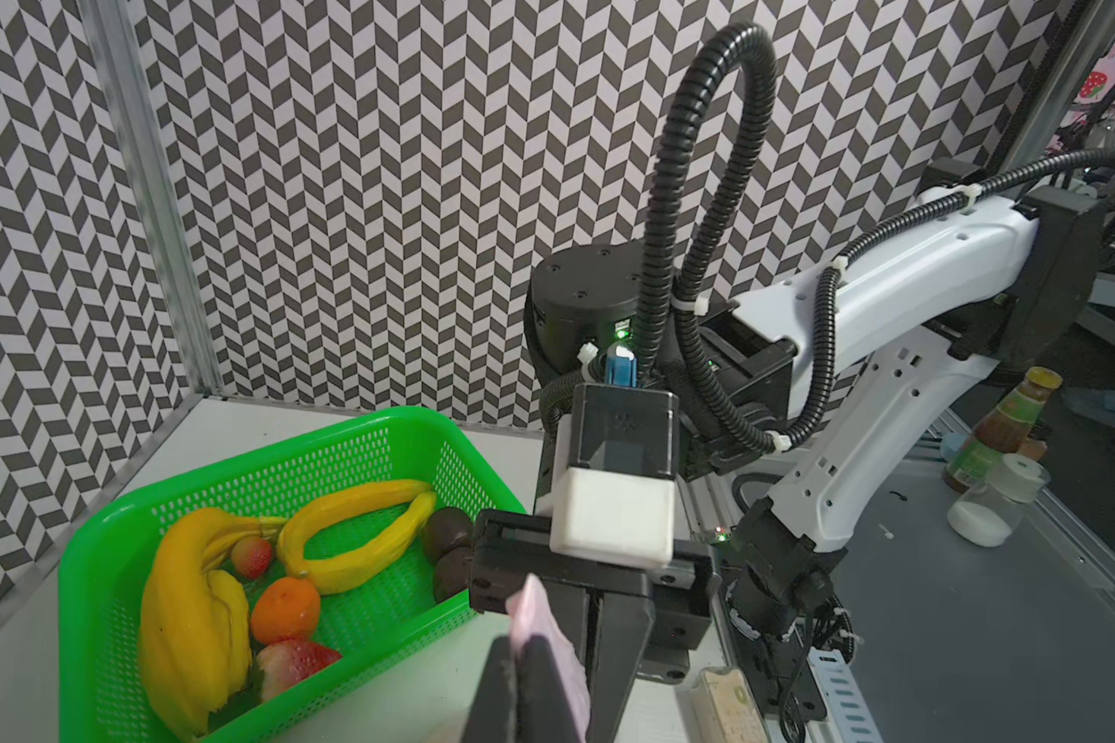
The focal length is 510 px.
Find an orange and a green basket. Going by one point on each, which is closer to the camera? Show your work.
Orange: pixel (286, 611), depth ~ 46.6 cm
Green basket: pixel (98, 630), depth ~ 40.4 cm
Compare the depths: 40.4 < 46.6
Closer: green basket
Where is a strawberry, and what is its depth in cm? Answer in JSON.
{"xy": [296, 658], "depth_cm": 43.1}
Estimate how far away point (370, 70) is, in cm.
57.3
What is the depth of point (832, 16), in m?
0.532
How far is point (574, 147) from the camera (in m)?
0.608
